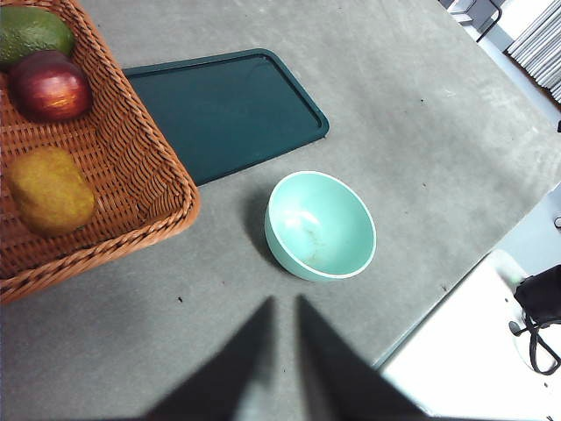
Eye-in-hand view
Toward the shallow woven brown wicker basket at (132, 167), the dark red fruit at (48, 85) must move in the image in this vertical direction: down.
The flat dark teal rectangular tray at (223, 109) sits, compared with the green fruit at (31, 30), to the right in the photo.
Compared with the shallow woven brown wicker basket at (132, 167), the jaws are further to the right in the image.
